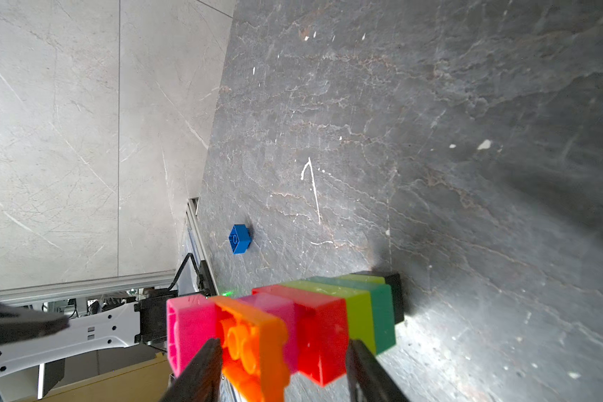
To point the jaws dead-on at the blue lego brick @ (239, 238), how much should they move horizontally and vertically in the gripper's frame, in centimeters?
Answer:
left: 7.6, then down: 10.6
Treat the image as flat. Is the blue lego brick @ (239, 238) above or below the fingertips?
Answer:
above
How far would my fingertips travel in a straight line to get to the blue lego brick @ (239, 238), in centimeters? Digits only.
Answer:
27.8
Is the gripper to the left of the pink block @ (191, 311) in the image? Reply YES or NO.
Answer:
NO
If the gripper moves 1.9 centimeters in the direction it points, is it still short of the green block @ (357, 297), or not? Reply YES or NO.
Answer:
YES
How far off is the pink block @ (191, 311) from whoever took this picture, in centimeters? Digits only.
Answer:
12.6
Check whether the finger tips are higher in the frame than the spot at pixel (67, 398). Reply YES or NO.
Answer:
YES
